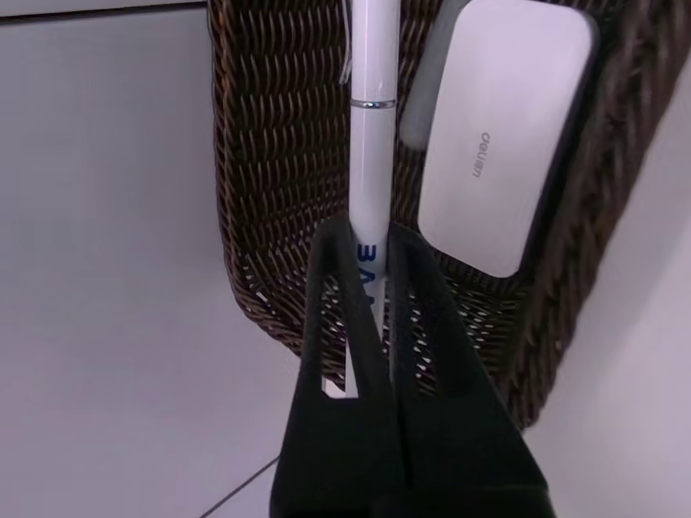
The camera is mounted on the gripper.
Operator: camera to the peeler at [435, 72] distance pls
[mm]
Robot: ~252 mm.
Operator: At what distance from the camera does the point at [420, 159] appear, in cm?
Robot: ~31.0 cm.
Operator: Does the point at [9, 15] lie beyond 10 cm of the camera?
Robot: Yes.
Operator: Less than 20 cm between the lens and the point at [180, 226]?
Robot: No.
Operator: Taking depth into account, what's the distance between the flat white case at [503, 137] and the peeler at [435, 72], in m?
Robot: ~0.048 m.
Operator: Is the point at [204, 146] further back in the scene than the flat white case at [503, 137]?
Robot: Yes.
